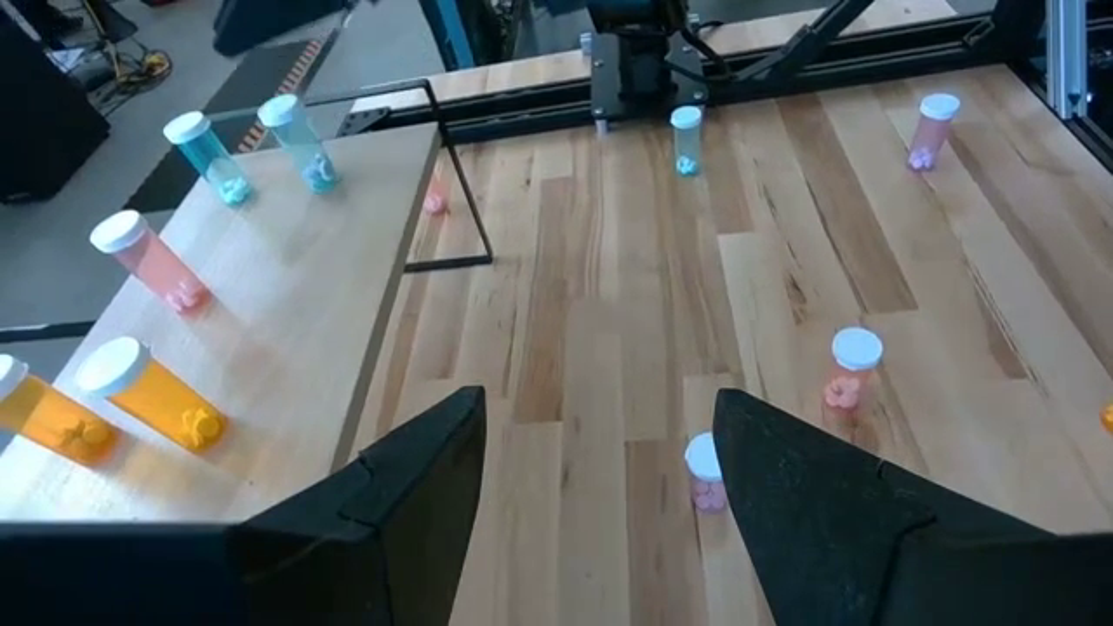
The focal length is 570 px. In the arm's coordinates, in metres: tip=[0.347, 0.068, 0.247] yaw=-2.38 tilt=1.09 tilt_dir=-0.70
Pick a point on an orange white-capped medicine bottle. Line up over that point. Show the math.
Orange white-capped medicine bottle: pixel (122, 374)
Where the gripper would land: below the image
Offset right in the image ≈ -0.201 m
Offset up in the image ≈ 0.074 m
Image right, in the arm's axes = (cos(yaw), sin(yaw)) = (cos(-2.38), sin(-2.38)) = (-0.724, -0.690)
Image up, in the arm's axes = (-sin(yaw), cos(yaw)) = (0.690, -0.724)
Move = offset right * image right + offset up * image up = -0.201 * (-0.724, -0.690) + 0.074 * (0.690, -0.724) = (0.197, 0.085) m
Goal = tip + move = (0.347, 0.068) + (0.197, 0.085) = (0.544, 0.153) m
Length of the move = sqrt(0.197^2 + 0.085^2) = 0.215 m
Lined up to begin with (within 0.02 m)? 0.215 >= 0.02, so no
